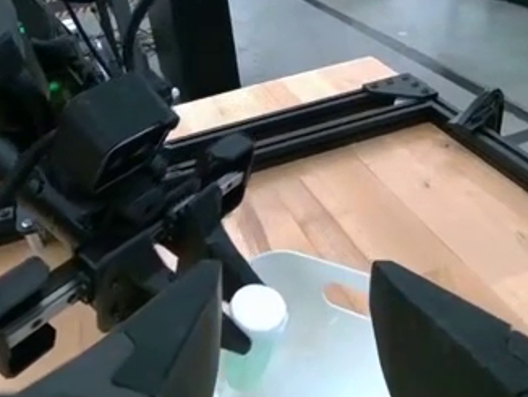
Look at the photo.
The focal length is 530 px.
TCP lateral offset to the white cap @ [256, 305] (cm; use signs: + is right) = -0.8
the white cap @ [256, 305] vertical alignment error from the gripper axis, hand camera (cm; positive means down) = 8.7
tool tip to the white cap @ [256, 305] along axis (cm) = 12.9
